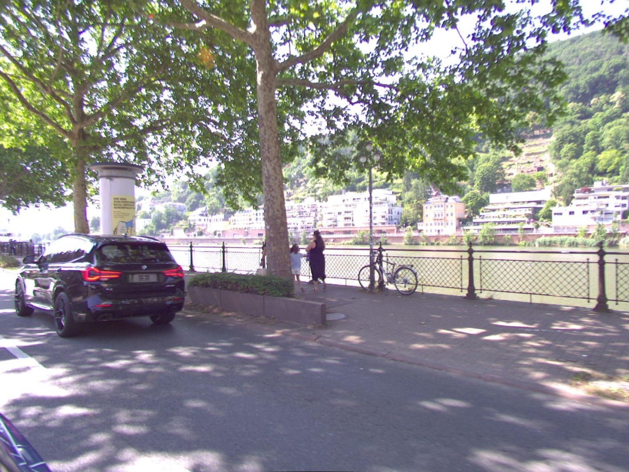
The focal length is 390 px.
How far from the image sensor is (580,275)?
7611 millimetres

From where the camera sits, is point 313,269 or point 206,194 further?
point 206,194

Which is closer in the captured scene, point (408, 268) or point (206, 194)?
point (408, 268)

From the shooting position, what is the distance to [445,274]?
9515 mm

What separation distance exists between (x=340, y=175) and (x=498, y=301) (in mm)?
7272

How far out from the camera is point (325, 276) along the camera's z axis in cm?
1083

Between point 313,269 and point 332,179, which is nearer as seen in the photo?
point 313,269

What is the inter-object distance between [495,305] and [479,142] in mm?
5077

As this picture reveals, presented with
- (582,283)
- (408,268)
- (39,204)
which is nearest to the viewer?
(582,283)

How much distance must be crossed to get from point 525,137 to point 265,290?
6.89m

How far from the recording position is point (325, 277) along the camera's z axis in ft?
35.9

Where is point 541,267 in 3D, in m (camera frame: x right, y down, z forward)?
(4.72, 0.64, 8.14)

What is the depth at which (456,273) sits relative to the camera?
9397mm

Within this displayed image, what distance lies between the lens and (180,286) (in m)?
6.01

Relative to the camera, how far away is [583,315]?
711 centimetres

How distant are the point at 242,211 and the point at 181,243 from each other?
1286 cm

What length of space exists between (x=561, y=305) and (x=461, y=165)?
460 centimetres

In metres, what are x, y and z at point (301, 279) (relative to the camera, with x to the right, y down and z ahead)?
(-0.34, 1.14, 10.60)

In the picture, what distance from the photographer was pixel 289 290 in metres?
7.98

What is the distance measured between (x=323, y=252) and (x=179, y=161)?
14026 millimetres

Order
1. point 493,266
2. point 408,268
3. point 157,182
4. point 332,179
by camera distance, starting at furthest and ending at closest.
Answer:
point 157,182 > point 332,179 > point 408,268 > point 493,266

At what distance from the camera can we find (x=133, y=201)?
1486cm

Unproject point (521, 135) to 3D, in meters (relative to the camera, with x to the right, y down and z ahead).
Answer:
(4.91, -2.31, 9.25)
